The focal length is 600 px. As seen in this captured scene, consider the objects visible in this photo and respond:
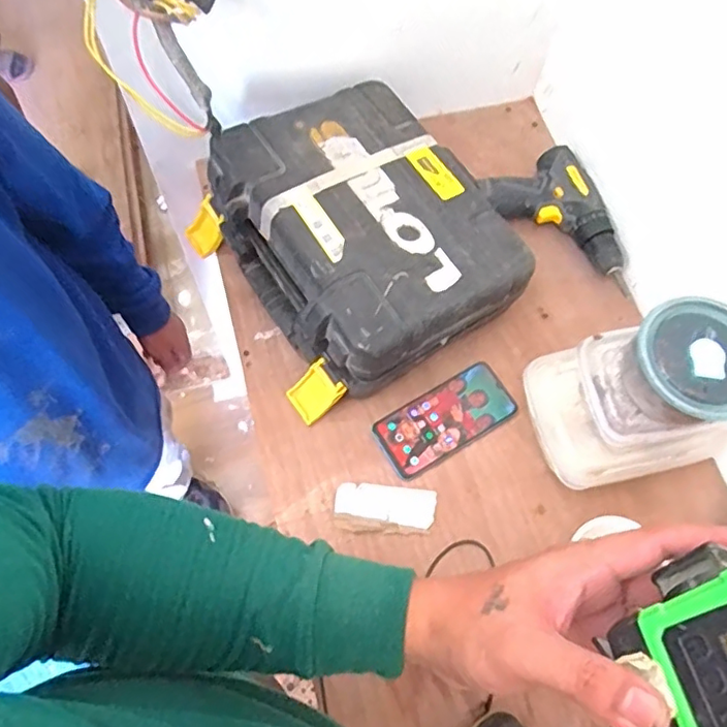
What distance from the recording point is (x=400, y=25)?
0.760m

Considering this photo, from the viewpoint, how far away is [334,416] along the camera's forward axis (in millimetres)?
688

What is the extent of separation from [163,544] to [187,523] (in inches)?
0.72

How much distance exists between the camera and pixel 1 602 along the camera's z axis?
0.866ft

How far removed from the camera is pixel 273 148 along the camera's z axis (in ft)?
2.198

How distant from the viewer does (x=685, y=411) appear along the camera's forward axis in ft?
1.727

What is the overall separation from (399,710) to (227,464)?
960 millimetres

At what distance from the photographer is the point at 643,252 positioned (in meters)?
0.863

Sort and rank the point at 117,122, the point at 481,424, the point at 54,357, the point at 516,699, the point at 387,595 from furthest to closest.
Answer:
1. the point at 117,122
2. the point at 481,424
3. the point at 516,699
4. the point at 54,357
5. the point at 387,595

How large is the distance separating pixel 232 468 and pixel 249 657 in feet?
3.782

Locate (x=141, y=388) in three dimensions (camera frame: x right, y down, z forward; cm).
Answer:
(-27.4, 3.1, 74.5)

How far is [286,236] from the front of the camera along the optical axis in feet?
2.090

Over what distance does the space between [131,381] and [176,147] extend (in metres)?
0.322

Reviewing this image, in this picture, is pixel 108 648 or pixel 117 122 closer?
pixel 108 648

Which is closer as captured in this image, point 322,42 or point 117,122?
point 322,42

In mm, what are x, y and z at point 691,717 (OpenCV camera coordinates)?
(129, 139, 237)

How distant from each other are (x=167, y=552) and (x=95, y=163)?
62.56 inches

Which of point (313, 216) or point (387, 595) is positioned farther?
point (313, 216)

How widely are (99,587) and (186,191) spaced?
0.669 metres

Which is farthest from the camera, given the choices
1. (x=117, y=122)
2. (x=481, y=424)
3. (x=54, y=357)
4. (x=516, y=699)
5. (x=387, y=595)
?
(x=117, y=122)

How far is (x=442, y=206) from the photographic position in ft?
2.200

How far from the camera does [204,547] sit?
0.343 meters

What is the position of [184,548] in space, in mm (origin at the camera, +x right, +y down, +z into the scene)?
(-102, 105, 341)
